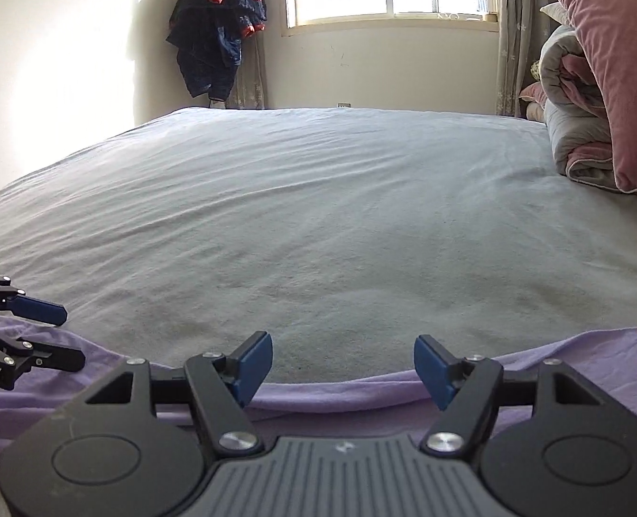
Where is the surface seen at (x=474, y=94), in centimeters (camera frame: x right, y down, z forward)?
(89.9, -96.6, 176.2)

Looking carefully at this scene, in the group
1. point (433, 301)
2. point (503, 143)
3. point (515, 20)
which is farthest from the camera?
point (515, 20)

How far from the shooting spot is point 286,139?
744mm

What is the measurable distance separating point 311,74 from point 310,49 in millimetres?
174

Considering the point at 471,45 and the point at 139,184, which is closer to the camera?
the point at 139,184

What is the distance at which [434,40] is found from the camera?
67.69 inches

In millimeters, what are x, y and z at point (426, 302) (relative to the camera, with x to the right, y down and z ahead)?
(77, 32, 246)

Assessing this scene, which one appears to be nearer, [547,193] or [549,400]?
[549,400]

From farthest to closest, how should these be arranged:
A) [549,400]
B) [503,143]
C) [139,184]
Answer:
[503,143]
[139,184]
[549,400]

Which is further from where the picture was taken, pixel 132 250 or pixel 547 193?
pixel 547 193

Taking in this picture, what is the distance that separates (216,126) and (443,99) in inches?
57.18

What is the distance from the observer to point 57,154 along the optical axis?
1.430 m

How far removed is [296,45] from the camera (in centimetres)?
206.1

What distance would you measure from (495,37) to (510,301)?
2042mm

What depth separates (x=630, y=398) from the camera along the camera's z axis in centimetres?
13.5

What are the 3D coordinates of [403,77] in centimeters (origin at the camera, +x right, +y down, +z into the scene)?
(50.5, -110.0, 190.6)

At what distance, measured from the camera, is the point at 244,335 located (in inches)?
9.18

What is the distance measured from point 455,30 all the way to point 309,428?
2.201m

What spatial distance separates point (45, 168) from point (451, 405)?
1322 mm

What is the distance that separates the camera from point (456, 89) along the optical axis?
180.1 centimetres

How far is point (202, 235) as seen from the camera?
0.369m

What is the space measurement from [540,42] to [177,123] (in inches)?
72.48

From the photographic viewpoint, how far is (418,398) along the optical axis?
166 millimetres
